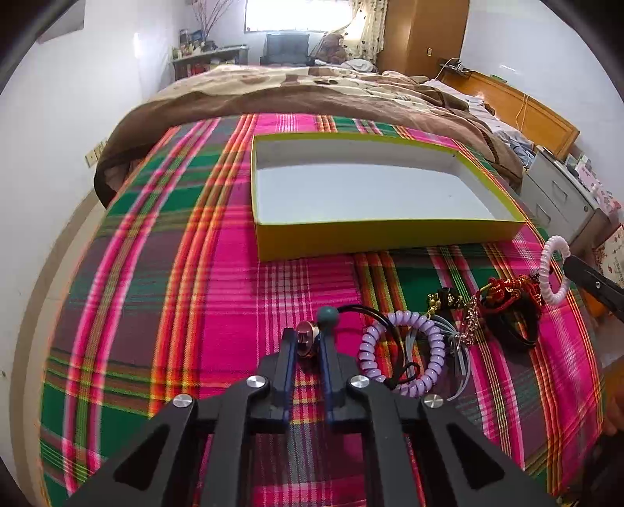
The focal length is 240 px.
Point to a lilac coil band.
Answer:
[402, 353]

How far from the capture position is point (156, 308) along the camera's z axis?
13.1 centimetres

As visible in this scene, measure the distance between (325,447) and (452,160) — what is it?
1.174ft

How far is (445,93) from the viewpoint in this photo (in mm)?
929

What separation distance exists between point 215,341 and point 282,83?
99.7 cm

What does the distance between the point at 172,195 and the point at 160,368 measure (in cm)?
16.5

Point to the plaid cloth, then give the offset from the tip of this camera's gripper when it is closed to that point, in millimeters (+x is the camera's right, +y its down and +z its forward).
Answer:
(176, 293), offset (-87, -22, 9)

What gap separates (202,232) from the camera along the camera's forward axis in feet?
0.56

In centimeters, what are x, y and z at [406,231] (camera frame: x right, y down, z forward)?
(6.8, -2.9, 15.7)

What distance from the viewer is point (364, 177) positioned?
231 mm

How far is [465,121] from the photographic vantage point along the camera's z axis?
73.8 cm

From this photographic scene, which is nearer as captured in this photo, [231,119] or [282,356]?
[282,356]

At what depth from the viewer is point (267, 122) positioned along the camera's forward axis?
32.4 cm

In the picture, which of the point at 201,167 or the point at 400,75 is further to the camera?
the point at 400,75

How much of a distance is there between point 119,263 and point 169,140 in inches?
9.66

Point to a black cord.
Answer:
[363,310]

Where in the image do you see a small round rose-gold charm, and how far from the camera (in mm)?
(305,343), 123 mm

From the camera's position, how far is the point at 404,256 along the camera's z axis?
173 millimetres

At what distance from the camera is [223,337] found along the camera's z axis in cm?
12.7

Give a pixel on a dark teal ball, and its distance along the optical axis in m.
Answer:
(328,315), 0.131 m

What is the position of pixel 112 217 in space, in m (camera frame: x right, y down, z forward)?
(-0.198, -0.056, 0.176)

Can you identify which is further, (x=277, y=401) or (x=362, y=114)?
(x=362, y=114)
